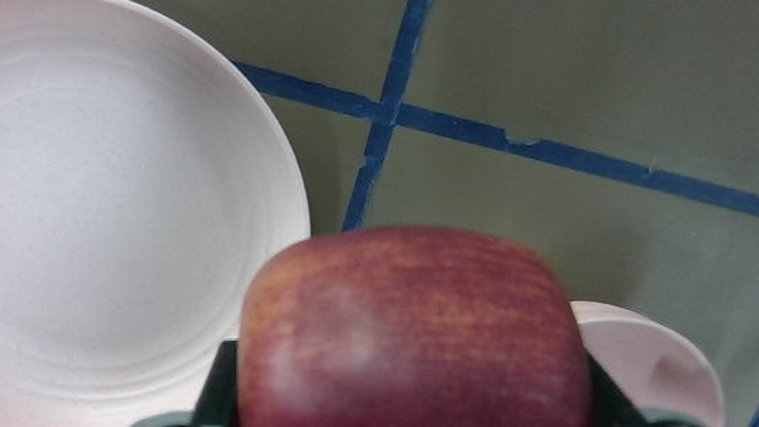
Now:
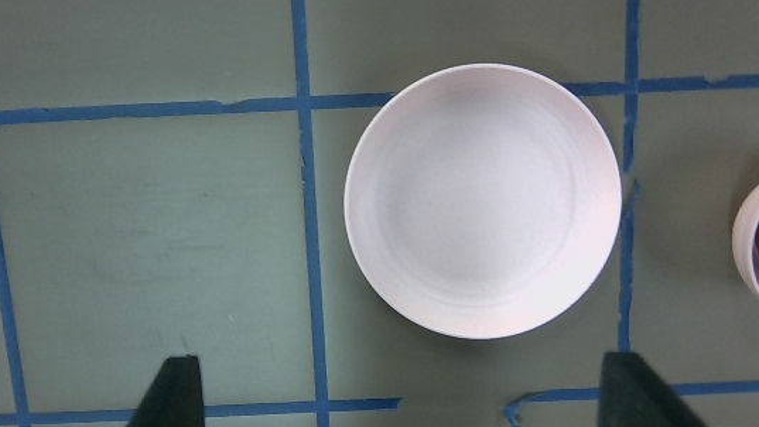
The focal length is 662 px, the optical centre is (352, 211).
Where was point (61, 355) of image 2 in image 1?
out of view
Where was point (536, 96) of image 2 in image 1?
[206, 81]
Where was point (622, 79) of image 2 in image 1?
[376, 95]
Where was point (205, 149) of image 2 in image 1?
out of view
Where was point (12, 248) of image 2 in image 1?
out of view
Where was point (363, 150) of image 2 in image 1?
out of view
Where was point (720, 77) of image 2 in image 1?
[528, 137]
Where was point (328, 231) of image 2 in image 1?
out of view
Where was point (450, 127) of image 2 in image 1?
[58, 88]
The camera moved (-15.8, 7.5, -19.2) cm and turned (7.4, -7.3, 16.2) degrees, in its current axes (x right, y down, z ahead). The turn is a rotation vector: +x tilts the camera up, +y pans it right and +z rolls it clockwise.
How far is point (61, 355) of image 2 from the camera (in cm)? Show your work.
In image 1: out of view, so can't triangulate
Depth ≈ 50.8 cm
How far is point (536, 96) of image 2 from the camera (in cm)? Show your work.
In image 1: (206, 81)
Lens distortion: small
With the camera's turn undone = (206, 81) rotated by (-7.4, 7.3, -16.2) degrees = (275, 201)
Disparity in x = 275 − 536 = -261 px
Pixels from centre = 275 − 352 = -77 px
Depth = (focal length × move right − pixels from centre × move ahead) ÷ disparity = (662 × (-15.8) − (-77) × (-19.2)) ÷ (-261) = (-10459.6 − 1478.4) ÷ (-261) = -11938 ÷ (-261) = 45.7 cm
